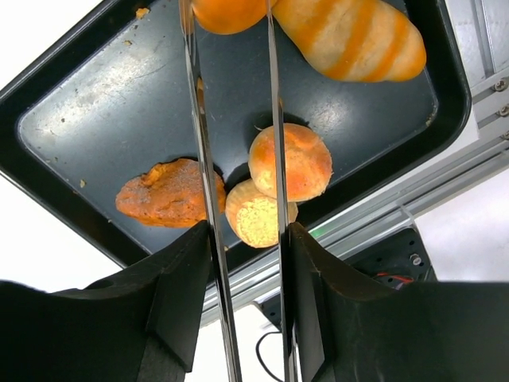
In the camera image, does the bread near (x=308, y=158) fail to be on the gripper's left?
yes
With pixel columns counted from the left edge, is the centre column minus the tray near (x=98, y=111)'s column positive or negative?
positive
